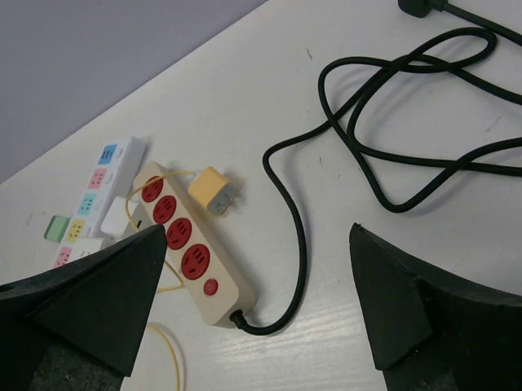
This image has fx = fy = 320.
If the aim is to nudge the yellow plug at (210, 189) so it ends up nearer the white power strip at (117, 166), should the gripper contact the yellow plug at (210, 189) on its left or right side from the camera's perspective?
right
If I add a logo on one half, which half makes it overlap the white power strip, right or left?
left
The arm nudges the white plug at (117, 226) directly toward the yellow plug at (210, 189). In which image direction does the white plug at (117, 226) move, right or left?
right
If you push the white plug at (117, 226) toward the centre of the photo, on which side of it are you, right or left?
left
